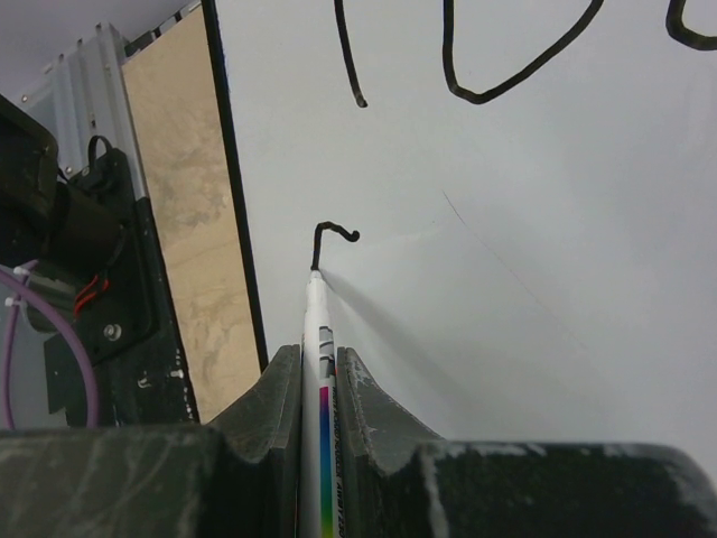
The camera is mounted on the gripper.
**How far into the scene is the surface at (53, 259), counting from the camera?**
It's 35.0 cm away.

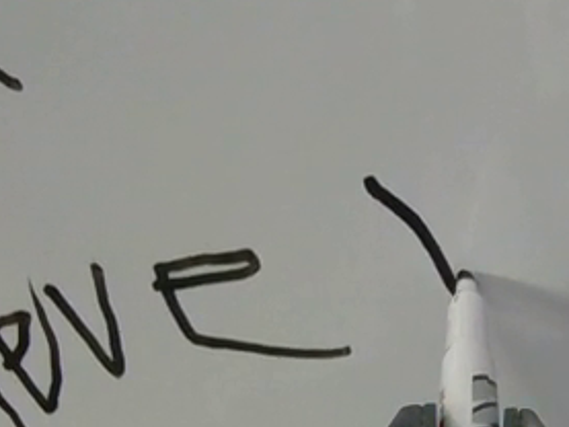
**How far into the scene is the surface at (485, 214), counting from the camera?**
It's 18.3 cm away.

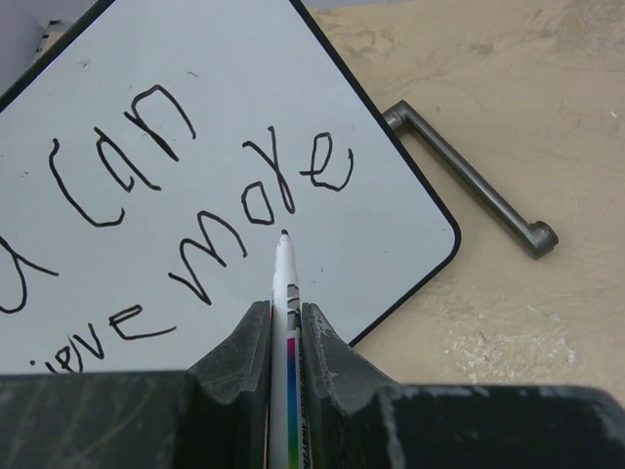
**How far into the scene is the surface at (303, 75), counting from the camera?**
It's 27.6 cm away.

